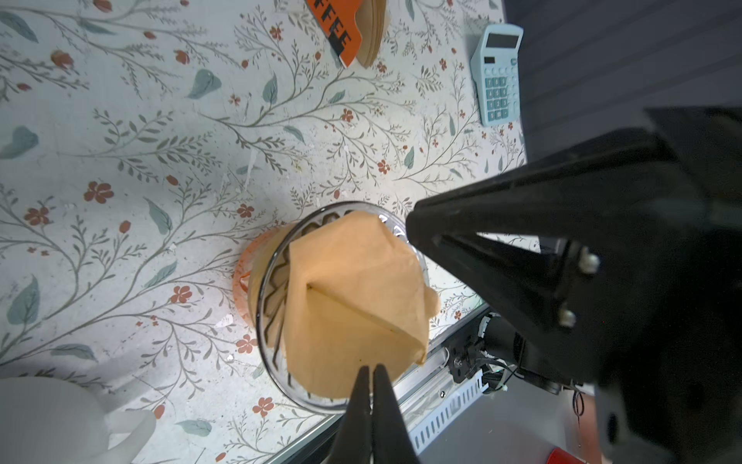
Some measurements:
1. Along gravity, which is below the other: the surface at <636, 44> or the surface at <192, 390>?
surface at <192, 390>
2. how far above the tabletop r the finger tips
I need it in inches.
8.1
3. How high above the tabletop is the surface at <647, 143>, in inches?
10.5
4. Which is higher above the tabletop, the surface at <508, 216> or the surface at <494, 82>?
surface at <508, 216>
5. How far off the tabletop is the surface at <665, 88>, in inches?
7.4
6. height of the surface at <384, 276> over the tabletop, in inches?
5.9
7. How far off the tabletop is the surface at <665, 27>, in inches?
7.6
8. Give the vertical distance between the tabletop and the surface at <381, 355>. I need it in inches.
6.1
